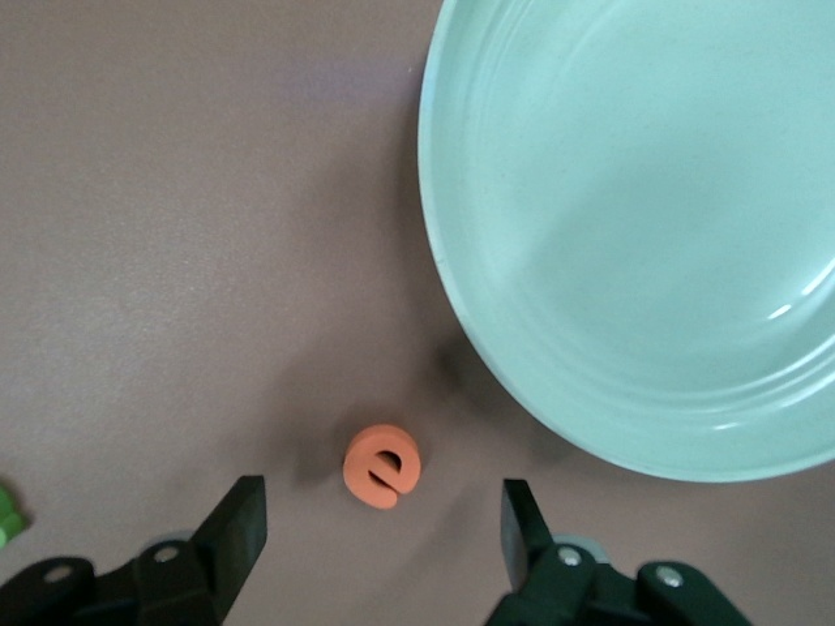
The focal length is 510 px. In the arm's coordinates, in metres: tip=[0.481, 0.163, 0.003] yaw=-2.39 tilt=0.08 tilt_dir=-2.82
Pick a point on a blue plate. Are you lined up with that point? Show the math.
Blue plate: at (628, 155)
Going straight down, the gripper lands at: (387, 487)
Gap right in the image ~ 0.079 m
Gap up in the image ~ 0.110 m
Image right, in the arm's axes = (cos(yaw), sin(yaw)) = (cos(-2.39), sin(-2.39)) = (-0.731, -0.683)
Image up, in the arm's axes = (-sin(yaw), cos(yaw)) = (0.683, -0.731)
Move = gap right * image right + gap up * image up = 0.079 * (-0.731, -0.683) + 0.110 * (0.683, -0.731) = (0.017, -0.134) m
Target = tip + move = (0.481, 0.163) + (0.017, -0.134) = (0.498, 0.029) m
Distance to move = sqrt(0.017**2 + (-0.134)**2) = 0.135 m
Lined up (within 0.02 m)? 0.135 >= 0.02, so no
